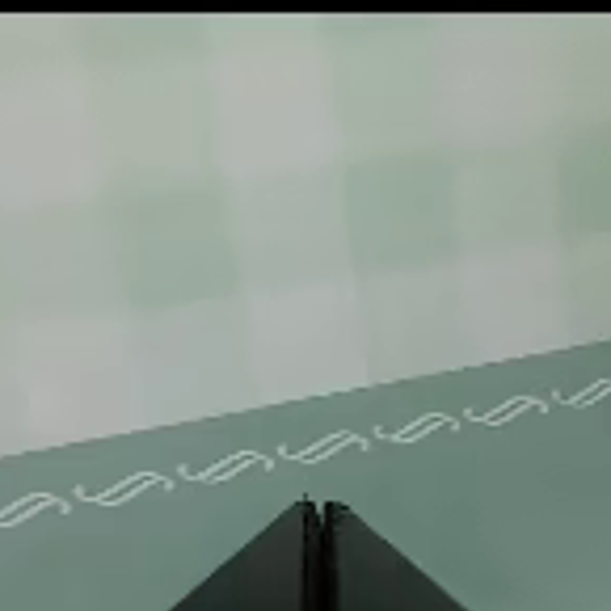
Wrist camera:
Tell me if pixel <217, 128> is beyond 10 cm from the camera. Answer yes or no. yes
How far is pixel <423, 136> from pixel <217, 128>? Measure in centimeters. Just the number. 7.1
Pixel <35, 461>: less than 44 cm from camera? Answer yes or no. yes
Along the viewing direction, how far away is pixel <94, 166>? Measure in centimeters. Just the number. 32.7
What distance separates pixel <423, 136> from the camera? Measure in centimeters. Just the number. 35.2
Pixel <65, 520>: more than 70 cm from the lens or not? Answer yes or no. no
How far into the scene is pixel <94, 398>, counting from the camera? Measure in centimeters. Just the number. 33.3
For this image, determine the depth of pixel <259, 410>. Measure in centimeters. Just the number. 34.6
